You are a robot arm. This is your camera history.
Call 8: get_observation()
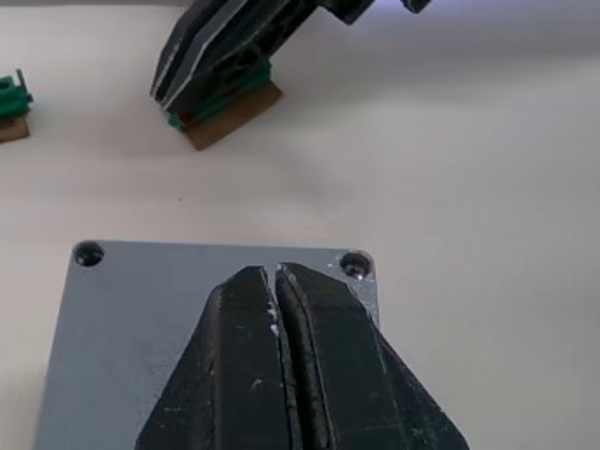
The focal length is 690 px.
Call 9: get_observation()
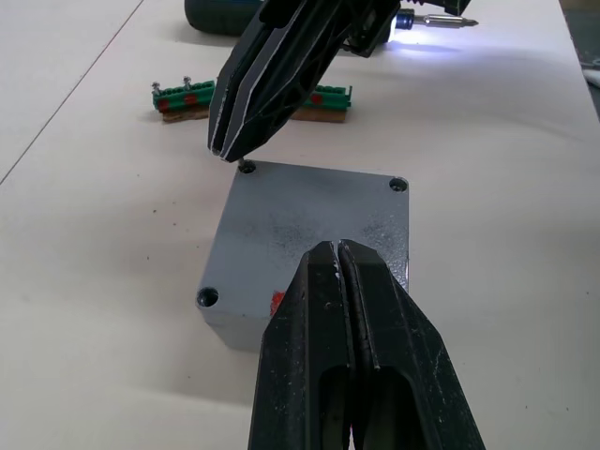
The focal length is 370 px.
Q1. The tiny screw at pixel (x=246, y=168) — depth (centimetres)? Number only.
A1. 16.4

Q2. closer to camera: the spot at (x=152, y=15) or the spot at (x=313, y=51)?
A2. spot at (x=313, y=51)

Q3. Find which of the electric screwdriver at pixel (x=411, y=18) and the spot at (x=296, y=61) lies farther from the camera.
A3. electric screwdriver at pixel (x=411, y=18)

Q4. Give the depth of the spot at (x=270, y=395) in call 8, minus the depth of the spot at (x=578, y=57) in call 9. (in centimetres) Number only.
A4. -24.0

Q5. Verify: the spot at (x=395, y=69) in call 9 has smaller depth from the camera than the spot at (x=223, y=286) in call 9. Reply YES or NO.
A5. NO.

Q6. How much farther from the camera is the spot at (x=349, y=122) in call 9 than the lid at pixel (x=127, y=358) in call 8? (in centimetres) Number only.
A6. 10.7

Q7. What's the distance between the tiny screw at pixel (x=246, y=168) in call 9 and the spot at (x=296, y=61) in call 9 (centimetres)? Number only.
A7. 5.1

